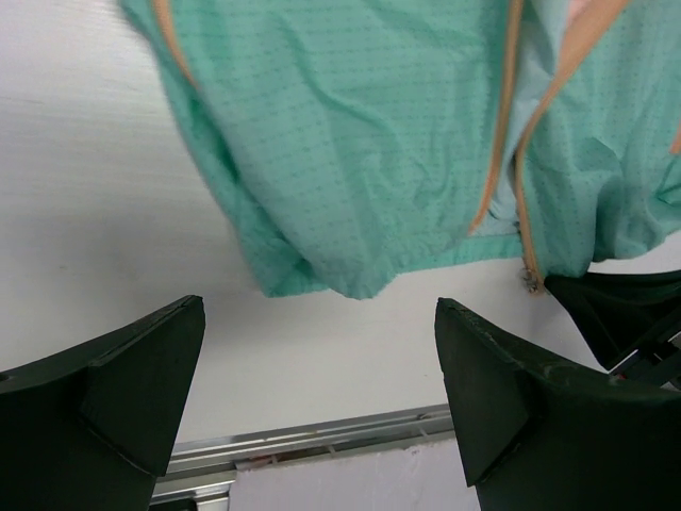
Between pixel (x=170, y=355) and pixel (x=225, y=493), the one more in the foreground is pixel (x=170, y=355).
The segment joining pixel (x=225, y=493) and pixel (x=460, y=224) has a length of 27.5 cm.
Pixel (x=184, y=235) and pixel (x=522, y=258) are 25.4 cm apart.
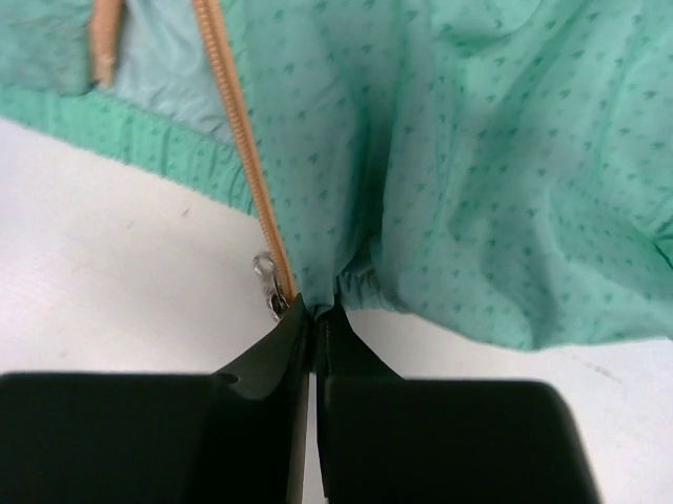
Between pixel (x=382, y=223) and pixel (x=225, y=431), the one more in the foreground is pixel (x=225, y=431).
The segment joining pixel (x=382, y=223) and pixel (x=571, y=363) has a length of 10.1 cm.
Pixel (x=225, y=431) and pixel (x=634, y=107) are 13.2 cm apart.
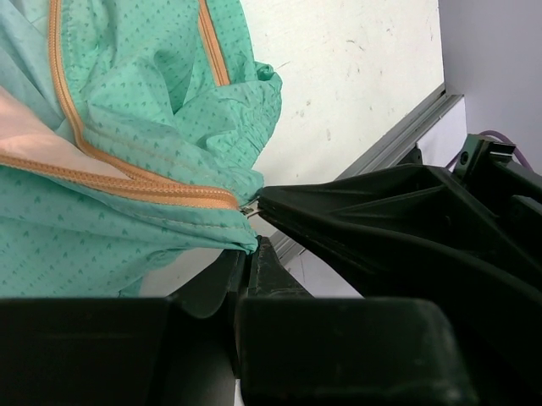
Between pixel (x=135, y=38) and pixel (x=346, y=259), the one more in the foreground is pixel (x=346, y=259).
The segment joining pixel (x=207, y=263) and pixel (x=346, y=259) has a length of 21.7 cm.
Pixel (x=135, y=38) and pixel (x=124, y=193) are 15.0 cm apart.
